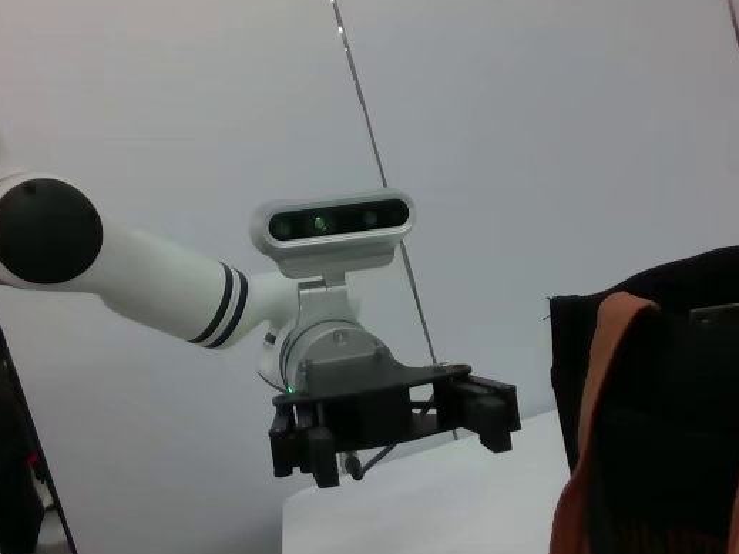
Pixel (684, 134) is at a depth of 0.933 metres.
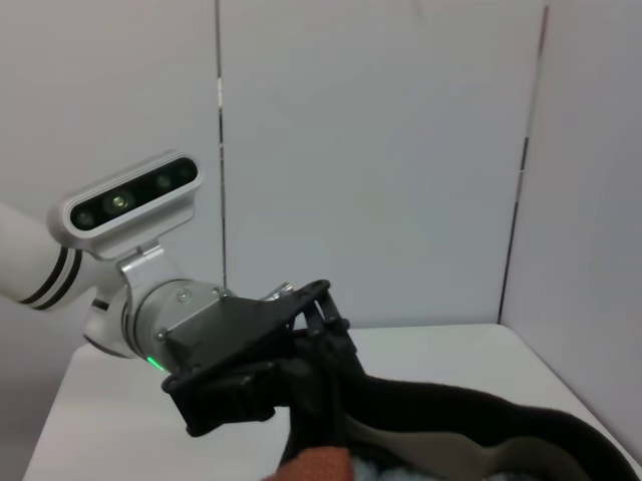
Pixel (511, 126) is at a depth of 0.836 metres.
